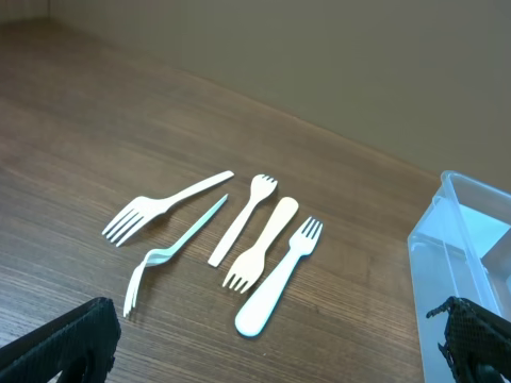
The thin white handle at 236,227 lies roughly 25.9 centimetres from the fingertips.
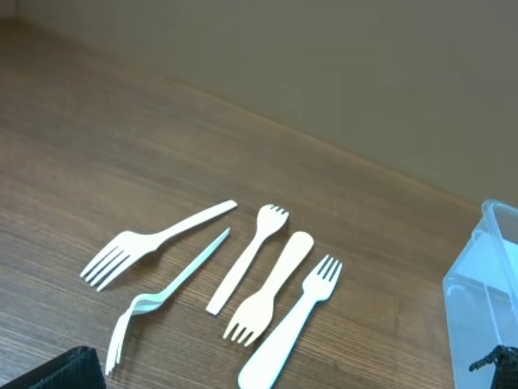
The thin white handle at 261,371 lies roughly 19.6 centimetres from the fingertips.
